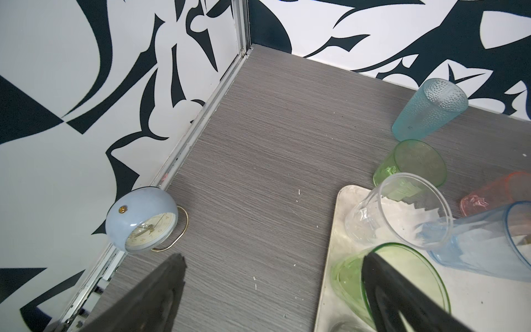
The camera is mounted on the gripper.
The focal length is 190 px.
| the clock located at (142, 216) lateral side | Left |
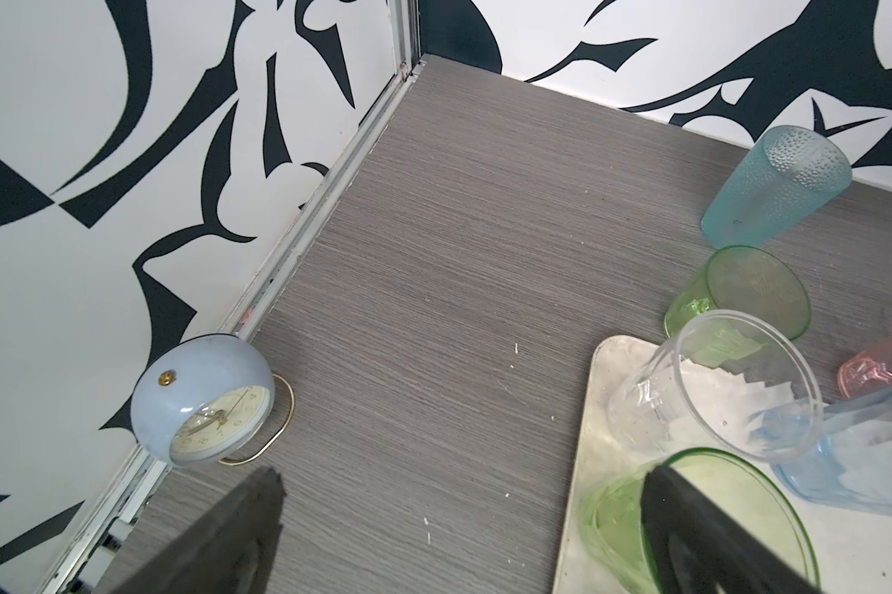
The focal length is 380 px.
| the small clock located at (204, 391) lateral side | Left |
